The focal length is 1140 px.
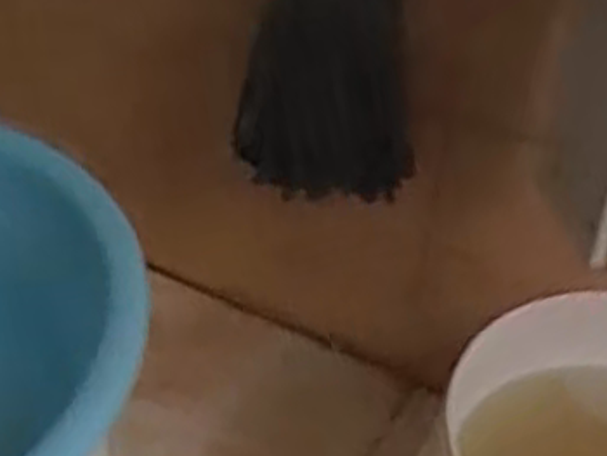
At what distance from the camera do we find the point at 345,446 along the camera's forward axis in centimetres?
101.7

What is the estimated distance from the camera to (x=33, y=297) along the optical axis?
598 millimetres

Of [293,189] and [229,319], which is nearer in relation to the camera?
[293,189]

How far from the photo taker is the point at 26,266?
607 mm

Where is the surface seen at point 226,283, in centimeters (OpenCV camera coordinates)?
(-8.2, 5.9, 122.7)

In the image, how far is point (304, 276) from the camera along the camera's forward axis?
1202 mm

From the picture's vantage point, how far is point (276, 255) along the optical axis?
1.18 metres

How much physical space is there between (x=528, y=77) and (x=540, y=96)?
30 millimetres

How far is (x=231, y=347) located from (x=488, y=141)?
306 millimetres

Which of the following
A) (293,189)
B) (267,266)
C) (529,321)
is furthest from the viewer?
(267,266)

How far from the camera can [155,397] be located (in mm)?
1018

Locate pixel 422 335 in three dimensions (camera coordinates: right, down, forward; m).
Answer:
(0.128, 0.115, 1.231)

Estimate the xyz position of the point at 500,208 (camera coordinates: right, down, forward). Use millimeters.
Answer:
(189, -18, 1090)

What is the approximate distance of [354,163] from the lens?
905mm

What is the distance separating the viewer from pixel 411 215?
3.628 ft

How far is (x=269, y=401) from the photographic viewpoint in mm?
1043

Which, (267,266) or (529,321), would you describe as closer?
(529,321)

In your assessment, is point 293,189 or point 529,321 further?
point 293,189

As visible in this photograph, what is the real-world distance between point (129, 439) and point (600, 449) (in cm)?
42.4

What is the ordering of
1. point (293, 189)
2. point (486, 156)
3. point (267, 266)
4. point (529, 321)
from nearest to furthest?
point (529, 321) < point (293, 189) < point (486, 156) < point (267, 266)

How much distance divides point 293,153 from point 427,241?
278 millimetres

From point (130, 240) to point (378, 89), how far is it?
13.75 inches

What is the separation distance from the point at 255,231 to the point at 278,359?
0.453 feet
